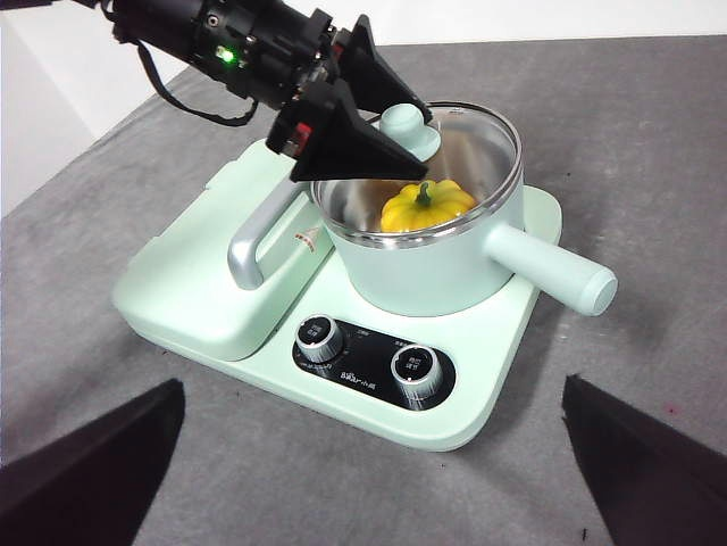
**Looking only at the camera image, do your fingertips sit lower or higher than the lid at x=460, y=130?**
lower

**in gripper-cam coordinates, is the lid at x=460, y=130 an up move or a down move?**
up

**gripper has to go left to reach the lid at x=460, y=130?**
nope

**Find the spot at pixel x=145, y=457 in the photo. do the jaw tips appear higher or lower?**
higher

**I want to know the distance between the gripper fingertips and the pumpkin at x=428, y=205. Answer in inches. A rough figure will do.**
approx. 12 inches

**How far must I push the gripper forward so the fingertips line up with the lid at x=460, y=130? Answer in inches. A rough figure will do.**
approx. 12 inches

